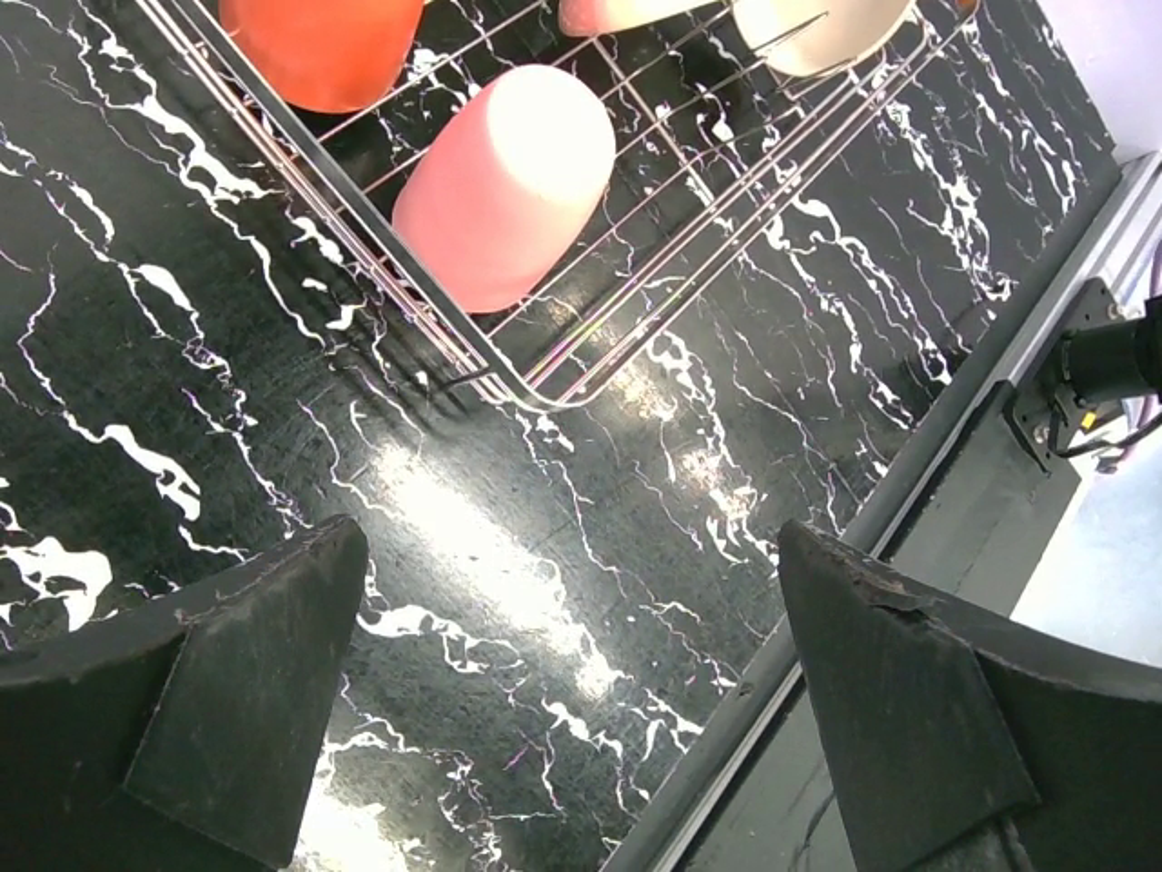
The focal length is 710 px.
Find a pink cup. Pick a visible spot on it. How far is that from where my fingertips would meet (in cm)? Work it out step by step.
Where the fingertips would meet: pixel (574, 534), depth ≈ 14.9 cm
Pink cup: pixel (511, 180), depth ≈ 25.5 cm
Ahead = object depth - fingertip depth = 25.5 - 14.9 = 10.6 cm
Right of the fingertips ≈ -2.4 cm
Down from the fingertips ≈ -11.4 cm
Total distance = √(ahead² + right² + down²) = √(10.6² + (-2.4)² + (-11.4)²) = 15.8 cm
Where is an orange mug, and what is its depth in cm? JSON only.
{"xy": [333, 55], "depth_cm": 29.3}
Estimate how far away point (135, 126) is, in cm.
31.8
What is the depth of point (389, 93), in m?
0.37
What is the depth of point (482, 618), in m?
0.36
